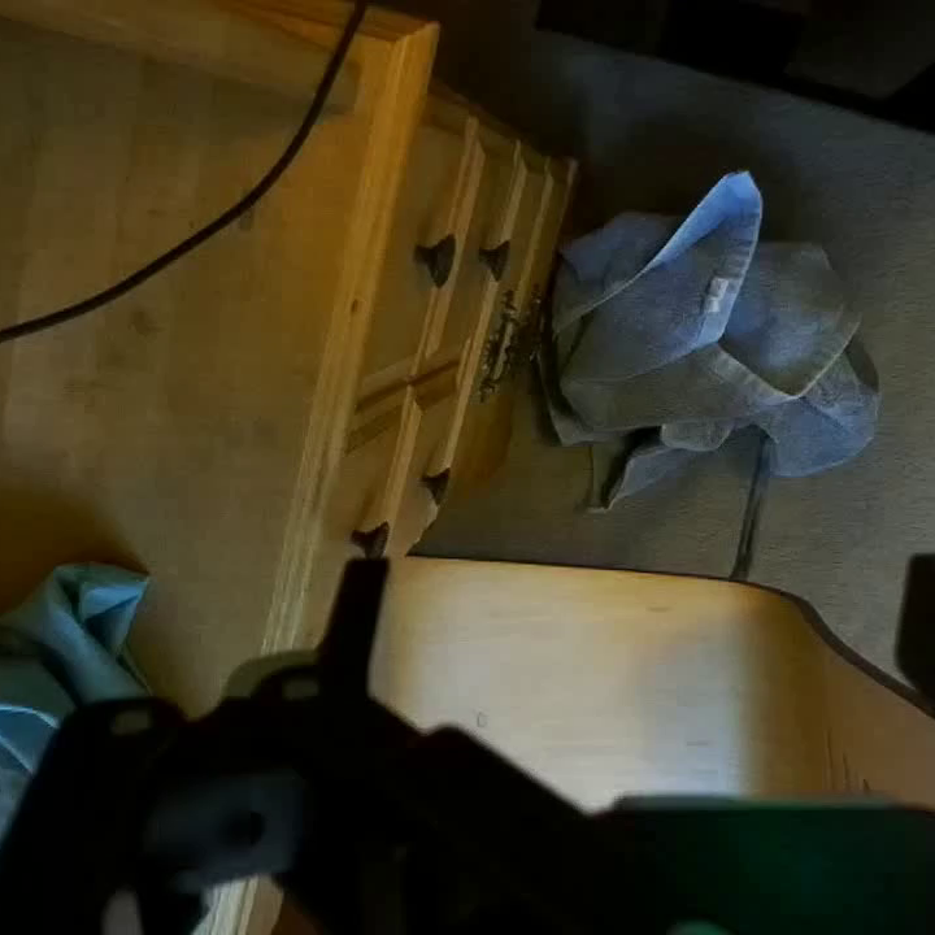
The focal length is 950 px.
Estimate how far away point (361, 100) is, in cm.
42.5
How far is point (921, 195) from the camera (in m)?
1.057
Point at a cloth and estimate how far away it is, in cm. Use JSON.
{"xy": [703, 322], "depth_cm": 96.0}
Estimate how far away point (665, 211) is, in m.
1.117
